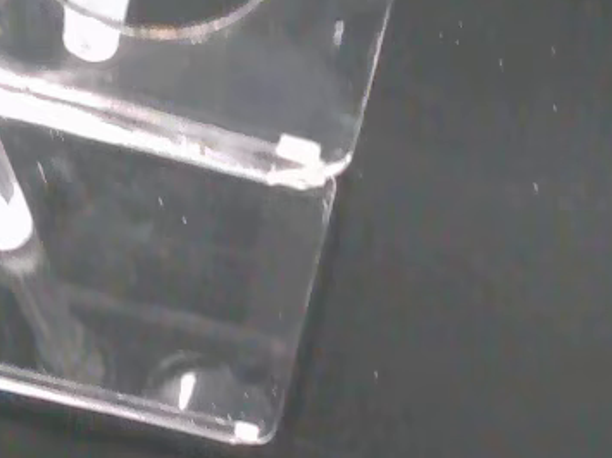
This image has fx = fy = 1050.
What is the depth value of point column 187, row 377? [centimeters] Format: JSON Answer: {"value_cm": 33.5}
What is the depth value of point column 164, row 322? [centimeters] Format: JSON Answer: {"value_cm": 34.1}
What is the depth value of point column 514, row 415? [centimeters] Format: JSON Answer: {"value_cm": 34.0}
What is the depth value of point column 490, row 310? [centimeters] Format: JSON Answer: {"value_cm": 35.2}
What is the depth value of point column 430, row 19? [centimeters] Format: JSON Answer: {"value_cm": 39.4}
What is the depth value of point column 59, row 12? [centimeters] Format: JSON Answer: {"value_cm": 17.8}
